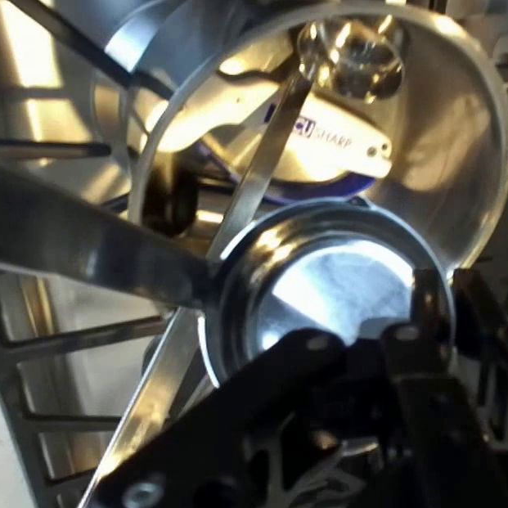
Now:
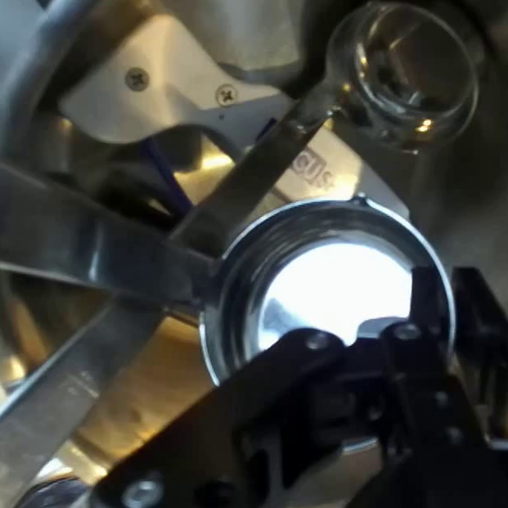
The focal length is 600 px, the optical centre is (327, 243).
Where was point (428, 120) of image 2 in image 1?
[379, 79]
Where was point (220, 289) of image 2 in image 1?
moved
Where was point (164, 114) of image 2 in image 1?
[201, 123]
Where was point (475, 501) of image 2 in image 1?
on the gripper
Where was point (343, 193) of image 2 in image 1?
[332, 137]
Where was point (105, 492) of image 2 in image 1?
on the gripper
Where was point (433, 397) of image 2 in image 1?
on the gripper
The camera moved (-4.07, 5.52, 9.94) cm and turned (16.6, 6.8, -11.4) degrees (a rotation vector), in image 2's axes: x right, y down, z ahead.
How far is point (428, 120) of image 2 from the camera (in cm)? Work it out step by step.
In image 1: (379, 79)
Lens distortion: small
With the camera's turn undone = (379, 79) rotated by (-16.6, -6.8, 11.4) degrees = (320, 262)
Disparity in y = 262 - 120 = 142 px
Pixels from centre = 262 - 243 = 19 px
Depth = (focal length · move down - pixels from centre · move ahead) / disparity = (600 · 5.52 - 19 · 9.94) / 142 = (3312 - 188.86) / 142 = 3123.14 / 142 = 22.0 cm
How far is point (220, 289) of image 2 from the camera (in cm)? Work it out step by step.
In image 1: it moved, so can't triangulate
Depth ≈ 16.1 cm
